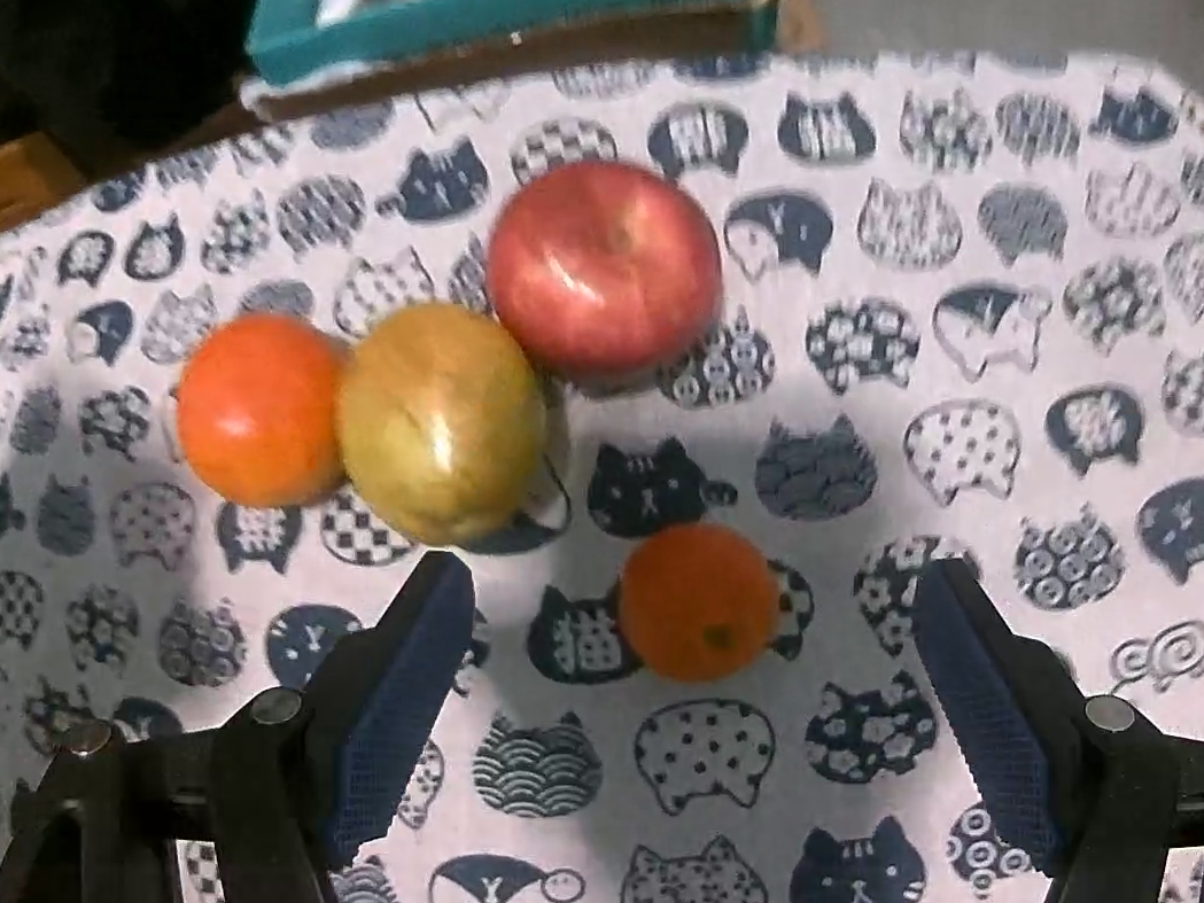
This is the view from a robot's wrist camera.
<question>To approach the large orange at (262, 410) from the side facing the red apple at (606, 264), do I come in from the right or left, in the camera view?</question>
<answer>right</answer>
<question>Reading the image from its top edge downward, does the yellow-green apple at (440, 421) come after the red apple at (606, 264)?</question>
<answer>yes</answer>
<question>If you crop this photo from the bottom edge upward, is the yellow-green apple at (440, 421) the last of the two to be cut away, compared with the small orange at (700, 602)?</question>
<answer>yes</answer>
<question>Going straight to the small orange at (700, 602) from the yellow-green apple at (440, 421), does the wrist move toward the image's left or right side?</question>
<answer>right</answer>
